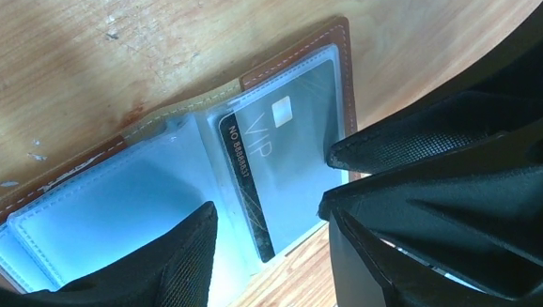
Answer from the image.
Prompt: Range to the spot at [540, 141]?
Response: 11.1 cm

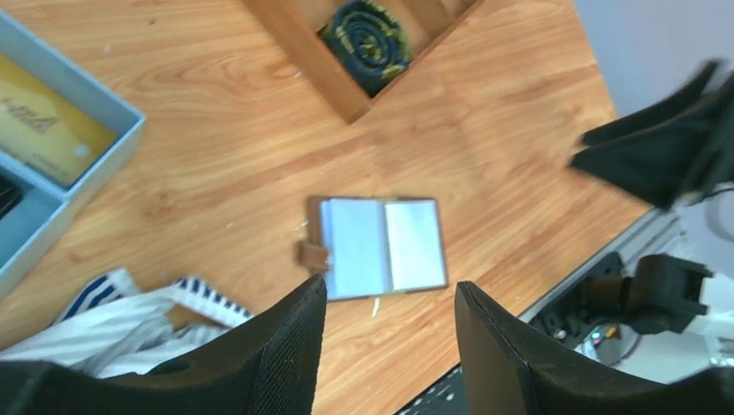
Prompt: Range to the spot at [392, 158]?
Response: 49.8 cm

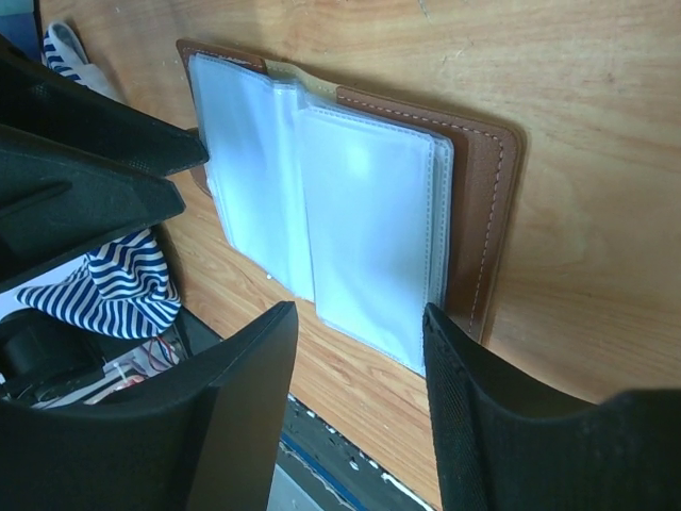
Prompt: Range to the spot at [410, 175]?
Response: 12.5 cm

